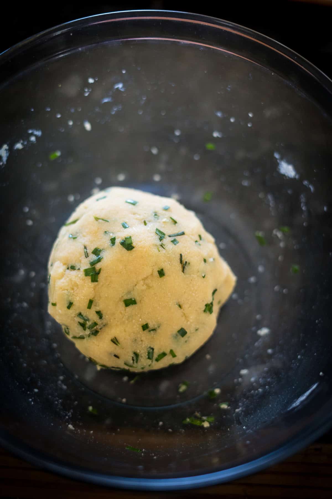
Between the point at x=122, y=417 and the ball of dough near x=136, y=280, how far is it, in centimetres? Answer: 9.9 centimetres
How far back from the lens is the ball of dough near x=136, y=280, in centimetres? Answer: 34.1 centimetres
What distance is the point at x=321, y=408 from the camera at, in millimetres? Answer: 325 millimetres
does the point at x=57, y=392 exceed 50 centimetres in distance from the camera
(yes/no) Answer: no
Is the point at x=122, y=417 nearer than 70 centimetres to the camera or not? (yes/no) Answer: yes
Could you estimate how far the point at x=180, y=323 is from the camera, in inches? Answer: 13.8 inches
